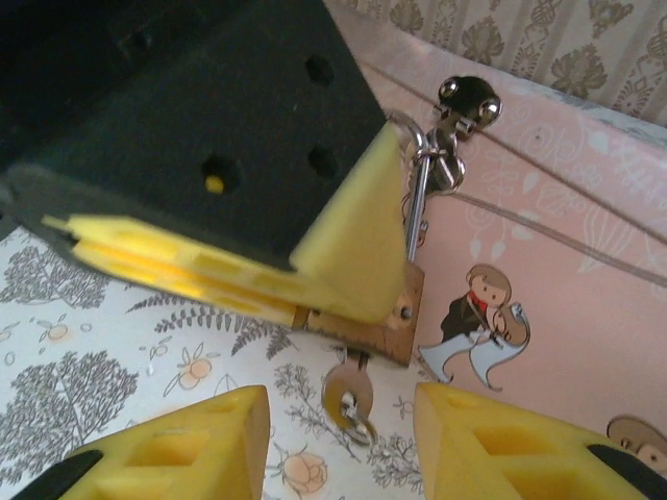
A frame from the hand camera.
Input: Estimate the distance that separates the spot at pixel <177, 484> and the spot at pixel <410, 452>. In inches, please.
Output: 5.8 inches
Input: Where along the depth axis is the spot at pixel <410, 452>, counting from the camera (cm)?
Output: 18.2 centimetres
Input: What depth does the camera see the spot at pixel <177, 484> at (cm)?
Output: 5.8 centimetres
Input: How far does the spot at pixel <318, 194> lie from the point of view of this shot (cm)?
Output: 6.5 centimetres
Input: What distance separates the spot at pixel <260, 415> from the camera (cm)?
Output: 8.6 centimetres
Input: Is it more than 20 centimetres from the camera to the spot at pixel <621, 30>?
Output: Yes
